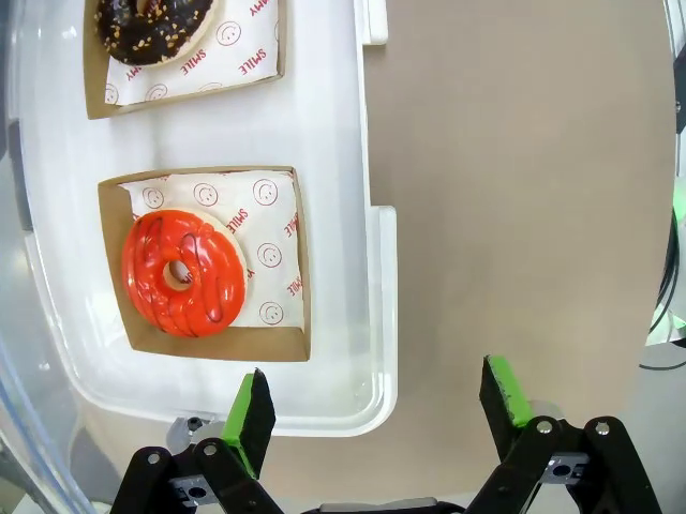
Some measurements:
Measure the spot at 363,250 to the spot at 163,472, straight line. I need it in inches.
Best guess: 7.4 in.

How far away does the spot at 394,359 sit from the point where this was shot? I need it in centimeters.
Somewhere near 26.5 cm.

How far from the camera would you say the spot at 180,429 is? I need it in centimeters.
27.1 cm from the camera.

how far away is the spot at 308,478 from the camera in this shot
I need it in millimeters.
The depth is 347 mm.

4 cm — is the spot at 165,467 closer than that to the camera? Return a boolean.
false

